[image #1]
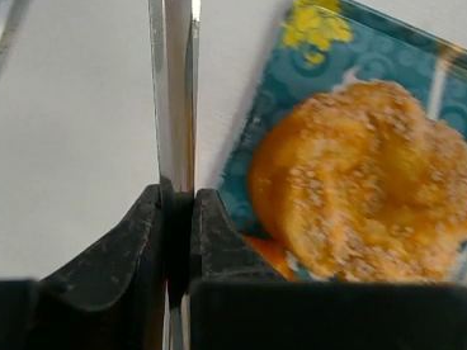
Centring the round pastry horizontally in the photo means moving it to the left.
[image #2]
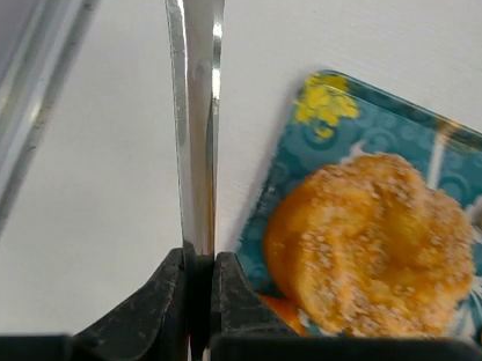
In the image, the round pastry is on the right.
